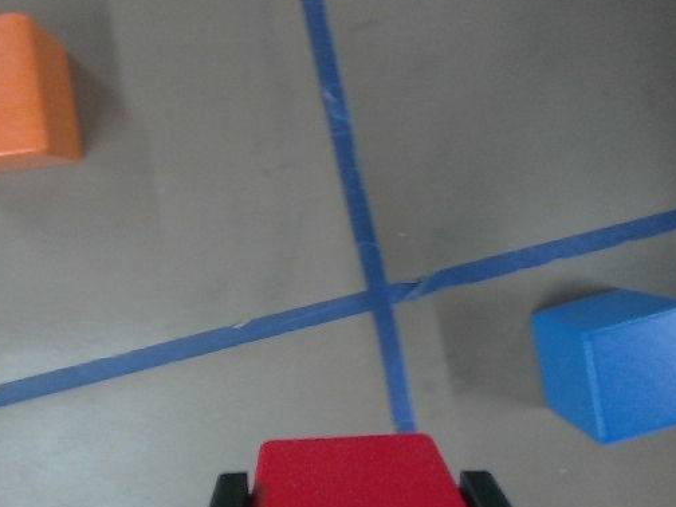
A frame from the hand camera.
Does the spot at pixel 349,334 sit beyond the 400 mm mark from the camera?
no
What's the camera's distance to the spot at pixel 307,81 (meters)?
It's 0.275 m away.
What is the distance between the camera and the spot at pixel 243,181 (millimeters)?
Looks like 274 mm.
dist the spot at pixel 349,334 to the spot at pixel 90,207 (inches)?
Looks like 5.0 in.
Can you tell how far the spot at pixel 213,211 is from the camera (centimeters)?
Approximately 27.3 cm.
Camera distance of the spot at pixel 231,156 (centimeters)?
Looks like 27.3 cm.
